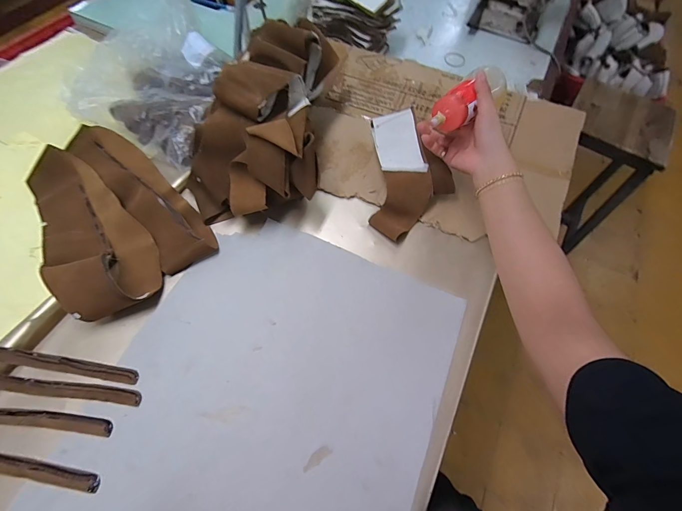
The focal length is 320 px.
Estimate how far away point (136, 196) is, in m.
0.52
